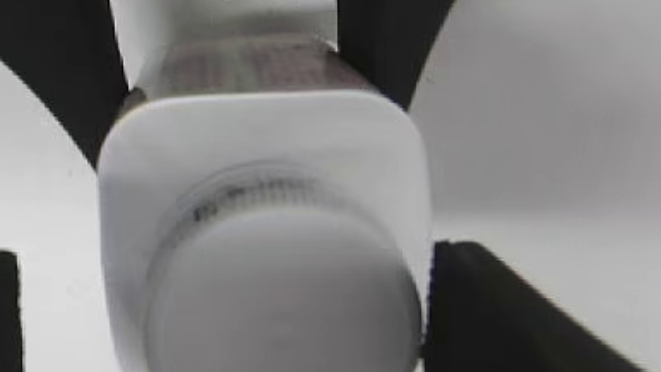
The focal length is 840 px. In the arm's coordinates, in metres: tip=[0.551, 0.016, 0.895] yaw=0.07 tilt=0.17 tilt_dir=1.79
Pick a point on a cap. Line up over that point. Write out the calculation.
Cap: at (281, 352)
Spot straight below the gripper: (226, 311)
Error right in the picture: about 0.007 m
Error up in the picture: about 0.000 m
Picture right, in the arm's axes = (cos(yaw), sin(yaw)) = (cos(0.07), sin(0.07)) = (0.998, 0.070)
Picture up, in the arm's axes = (-sin(yaw), cos(yaw)) = (-0.070, 0.998)
Move = error right * picture right + error up * picture up = 0.007 * (0.998, 0.070) + 0.000 * (-0.070, 0.998) = (0.007, 0.000) m
Target = tip + move = (0.551, 0.016) + (0.007, 0.000) = (0.558, 0.016) m
Distance to move = sqrt(0.007^2 + 0.000^2) = 0.007 m
Lined up before moving (within 0.02 m)? 0.007 < 0.02, so yes
